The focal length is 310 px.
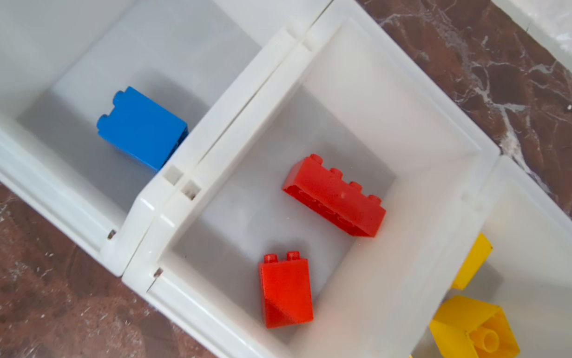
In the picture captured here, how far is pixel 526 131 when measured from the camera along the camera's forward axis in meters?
0.294

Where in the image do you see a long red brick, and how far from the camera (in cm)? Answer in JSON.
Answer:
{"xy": [334, 196], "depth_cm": 20.1}

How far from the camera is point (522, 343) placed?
0.707 ft

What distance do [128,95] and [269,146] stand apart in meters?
0.095

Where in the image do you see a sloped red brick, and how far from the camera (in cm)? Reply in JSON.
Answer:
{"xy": [286, 287], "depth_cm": 20.0}

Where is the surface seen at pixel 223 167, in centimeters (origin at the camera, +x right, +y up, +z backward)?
(-2.9, 0.4, -14.1)

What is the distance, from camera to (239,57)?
23.1 centimetres

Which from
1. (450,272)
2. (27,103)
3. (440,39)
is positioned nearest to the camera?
(450,272)

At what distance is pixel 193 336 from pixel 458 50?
0.298m

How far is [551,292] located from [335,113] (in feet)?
0.625

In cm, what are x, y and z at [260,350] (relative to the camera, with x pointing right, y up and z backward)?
(-1.4, -8.8, -16.6)

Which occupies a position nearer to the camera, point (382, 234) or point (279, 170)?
point (382, 234)

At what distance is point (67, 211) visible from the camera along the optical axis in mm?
157

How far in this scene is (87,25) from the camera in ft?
0.637

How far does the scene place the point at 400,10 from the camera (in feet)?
0.911

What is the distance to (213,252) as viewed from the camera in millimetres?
206

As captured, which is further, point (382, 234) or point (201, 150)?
point (382, 234)

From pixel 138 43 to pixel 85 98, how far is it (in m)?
0.050

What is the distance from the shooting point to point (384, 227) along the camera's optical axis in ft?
0.685

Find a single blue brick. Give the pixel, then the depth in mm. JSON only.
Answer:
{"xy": [141, 128], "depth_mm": 177}
